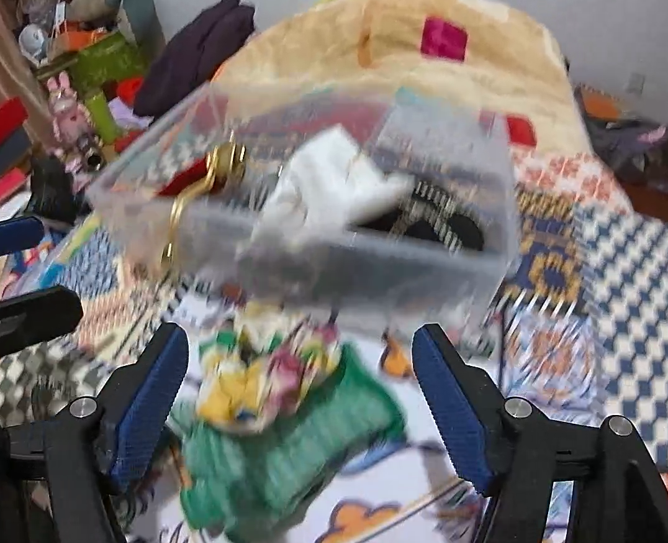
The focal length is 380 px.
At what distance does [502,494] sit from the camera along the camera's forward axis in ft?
0.184

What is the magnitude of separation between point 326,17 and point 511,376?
0.719 m

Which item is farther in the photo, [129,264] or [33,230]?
[129,264]

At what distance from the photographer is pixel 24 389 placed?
196 mm

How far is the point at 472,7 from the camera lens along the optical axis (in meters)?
0.580

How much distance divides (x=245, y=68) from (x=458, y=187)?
58.9cm

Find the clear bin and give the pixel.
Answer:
(345, 258)

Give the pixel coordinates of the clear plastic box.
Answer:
(439,258)

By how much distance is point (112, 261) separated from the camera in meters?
0.273

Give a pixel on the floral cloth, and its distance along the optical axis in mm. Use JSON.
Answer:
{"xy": [271, 376], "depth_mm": 159}

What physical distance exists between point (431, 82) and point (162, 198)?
473mm

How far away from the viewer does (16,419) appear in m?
0.180

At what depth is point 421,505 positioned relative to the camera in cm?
15.7

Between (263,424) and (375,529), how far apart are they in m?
0.077

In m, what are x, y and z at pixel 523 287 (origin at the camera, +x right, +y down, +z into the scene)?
(0.126, 0.013, 0.234)

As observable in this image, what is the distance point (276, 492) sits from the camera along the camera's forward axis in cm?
14.6

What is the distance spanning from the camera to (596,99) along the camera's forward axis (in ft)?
3.501

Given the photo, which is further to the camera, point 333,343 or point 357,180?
point 357,180

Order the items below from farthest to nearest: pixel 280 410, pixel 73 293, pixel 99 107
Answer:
pixel 99 107, pixel 280 410, pixel 73 293

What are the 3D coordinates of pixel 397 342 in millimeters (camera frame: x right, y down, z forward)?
(37, 41, 218)

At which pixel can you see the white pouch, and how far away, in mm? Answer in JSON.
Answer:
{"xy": [333, 191], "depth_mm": 198}
